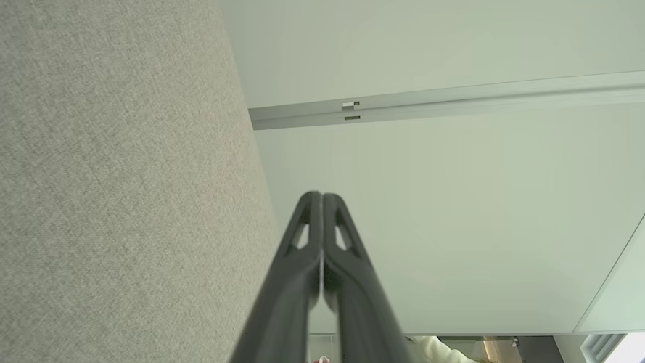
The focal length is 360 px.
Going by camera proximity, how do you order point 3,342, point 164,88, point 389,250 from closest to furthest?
1. point 3,342
2. point 164,88
3. point 389,250

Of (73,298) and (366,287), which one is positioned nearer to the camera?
(366,287)

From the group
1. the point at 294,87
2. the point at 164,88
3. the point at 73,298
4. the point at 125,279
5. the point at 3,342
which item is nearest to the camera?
the point at 3,342

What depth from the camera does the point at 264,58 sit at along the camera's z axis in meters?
0.672

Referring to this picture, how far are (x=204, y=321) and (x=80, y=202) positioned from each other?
0.135 meters

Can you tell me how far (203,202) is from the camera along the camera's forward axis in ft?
0.835

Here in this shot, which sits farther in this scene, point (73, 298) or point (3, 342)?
point (73, 298)

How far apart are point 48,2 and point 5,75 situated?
0.129 ft

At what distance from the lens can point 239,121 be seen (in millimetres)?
327

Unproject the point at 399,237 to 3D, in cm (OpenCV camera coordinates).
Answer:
(20.4, 14.7, 94.3)

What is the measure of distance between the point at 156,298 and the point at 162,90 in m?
0.125

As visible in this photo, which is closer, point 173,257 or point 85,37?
point 85,37

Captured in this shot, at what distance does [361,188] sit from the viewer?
0.851 m

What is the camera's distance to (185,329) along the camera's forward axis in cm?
22.6

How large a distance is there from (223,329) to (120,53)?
8.36 inches

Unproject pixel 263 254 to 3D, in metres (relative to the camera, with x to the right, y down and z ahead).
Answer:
(-0.064, 0.079, 0.378)

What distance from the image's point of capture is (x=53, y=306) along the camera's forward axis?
0.138 metres

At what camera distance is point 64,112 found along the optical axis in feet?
0.475

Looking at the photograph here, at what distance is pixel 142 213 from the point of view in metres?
0.191

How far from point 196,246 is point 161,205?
0.049 m

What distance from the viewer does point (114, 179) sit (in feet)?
0.565

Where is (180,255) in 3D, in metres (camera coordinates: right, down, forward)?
(-0.092, 0.048, 0.224)

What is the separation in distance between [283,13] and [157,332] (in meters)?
0.567
